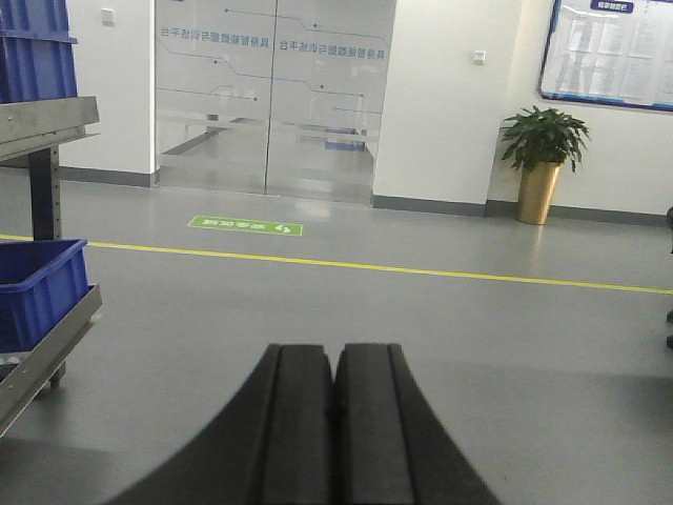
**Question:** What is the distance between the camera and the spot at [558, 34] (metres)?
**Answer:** 4.11 m

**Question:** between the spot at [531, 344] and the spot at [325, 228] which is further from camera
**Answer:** The spot at [325, 228]

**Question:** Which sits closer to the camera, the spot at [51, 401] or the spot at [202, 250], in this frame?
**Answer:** The spot at [51, 401]

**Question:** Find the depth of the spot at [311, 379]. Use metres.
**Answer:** 0.11 m

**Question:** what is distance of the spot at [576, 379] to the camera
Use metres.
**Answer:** 1.94 m

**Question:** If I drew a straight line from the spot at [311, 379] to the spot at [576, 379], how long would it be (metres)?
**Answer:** 2.11 m

